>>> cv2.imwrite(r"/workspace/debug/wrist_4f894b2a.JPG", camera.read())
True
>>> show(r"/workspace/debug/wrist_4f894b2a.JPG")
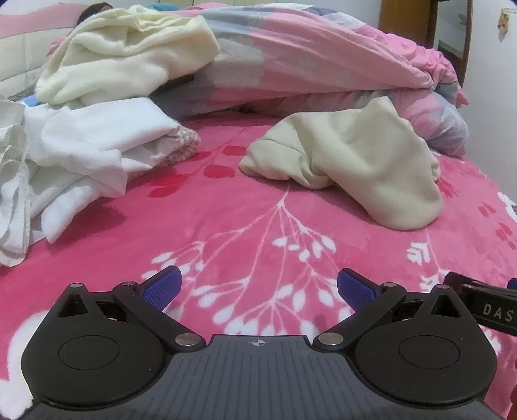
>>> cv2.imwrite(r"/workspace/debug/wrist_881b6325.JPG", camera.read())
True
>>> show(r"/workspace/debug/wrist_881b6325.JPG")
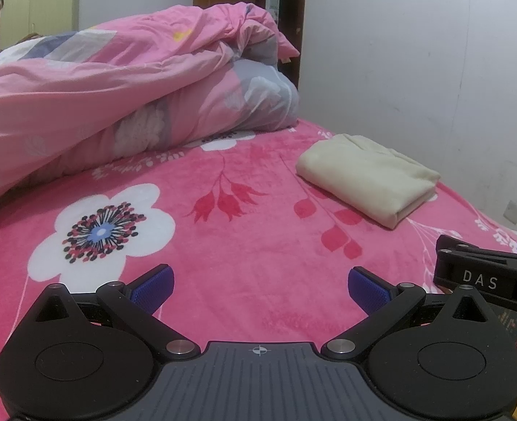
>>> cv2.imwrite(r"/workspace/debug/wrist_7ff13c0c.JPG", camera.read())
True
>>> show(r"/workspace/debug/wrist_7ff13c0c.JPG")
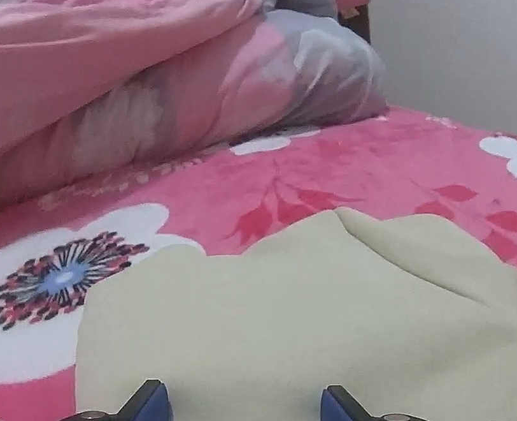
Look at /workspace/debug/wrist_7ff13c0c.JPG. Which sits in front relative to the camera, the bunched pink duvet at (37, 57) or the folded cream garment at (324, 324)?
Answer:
the folded cream garment
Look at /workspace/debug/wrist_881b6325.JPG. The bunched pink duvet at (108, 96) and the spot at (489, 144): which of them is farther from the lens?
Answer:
the spot at (489, 144)
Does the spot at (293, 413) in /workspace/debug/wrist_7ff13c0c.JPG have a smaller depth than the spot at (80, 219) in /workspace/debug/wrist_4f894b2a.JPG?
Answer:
yep
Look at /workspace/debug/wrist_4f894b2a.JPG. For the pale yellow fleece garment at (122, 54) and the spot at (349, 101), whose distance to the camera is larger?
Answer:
the spot at (349, 101)
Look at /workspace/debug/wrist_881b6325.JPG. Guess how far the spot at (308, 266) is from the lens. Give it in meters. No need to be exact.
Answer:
0.35 m
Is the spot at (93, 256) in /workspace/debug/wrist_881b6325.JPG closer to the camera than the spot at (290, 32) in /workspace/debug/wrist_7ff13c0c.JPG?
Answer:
yep
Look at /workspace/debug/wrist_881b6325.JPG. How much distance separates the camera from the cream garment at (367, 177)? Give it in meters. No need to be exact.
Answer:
0.45 m
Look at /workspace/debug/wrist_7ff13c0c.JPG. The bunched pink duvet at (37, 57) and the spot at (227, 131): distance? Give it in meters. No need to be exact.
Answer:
0.31 m
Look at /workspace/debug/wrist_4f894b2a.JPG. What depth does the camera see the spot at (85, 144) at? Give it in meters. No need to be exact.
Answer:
0.18 m
